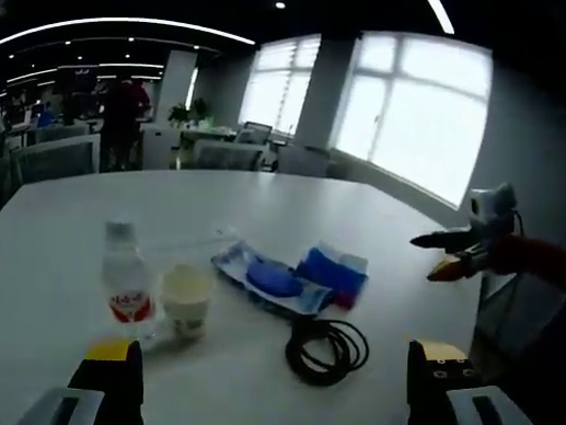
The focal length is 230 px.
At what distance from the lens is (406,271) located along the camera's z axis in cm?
57.1

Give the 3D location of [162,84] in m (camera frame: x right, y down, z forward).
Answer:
(-2.725, -2.982, 4.226)

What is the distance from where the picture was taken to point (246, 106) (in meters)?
4.62

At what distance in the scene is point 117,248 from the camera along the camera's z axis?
171 millimetres

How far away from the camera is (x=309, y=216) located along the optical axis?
761 millimetres

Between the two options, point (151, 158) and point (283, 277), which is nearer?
point (283, 277)

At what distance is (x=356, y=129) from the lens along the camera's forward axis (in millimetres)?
2890

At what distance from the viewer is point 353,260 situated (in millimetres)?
457

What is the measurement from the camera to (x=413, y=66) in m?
2.05

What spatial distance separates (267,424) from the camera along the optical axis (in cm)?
17.8

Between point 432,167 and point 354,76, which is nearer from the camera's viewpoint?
point 432,167

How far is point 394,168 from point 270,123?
2.55 metres

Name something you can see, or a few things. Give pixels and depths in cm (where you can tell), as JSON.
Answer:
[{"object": "blue pouch", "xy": [332, 270], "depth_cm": 44.7}, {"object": "table", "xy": [45, 219]}, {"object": "coiled black cable", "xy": [326, 352]}, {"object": "paper cup", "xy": [186, 298], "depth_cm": 23.7}, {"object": "bottle", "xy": [125, 286], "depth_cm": 17.7}]

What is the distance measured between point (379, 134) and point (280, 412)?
2957 mm

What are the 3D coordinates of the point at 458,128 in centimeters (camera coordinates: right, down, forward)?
(177.3, -91.3, 176.9)

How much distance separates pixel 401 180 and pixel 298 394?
257.3 centimetres

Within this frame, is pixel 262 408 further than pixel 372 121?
No

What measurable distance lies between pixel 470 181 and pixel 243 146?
205.9 centimetres
